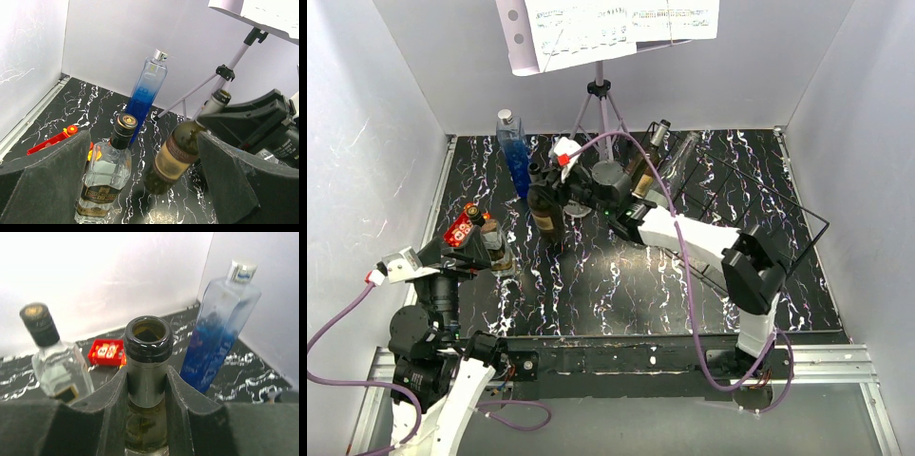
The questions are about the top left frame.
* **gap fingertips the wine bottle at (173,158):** 8.6 inches.
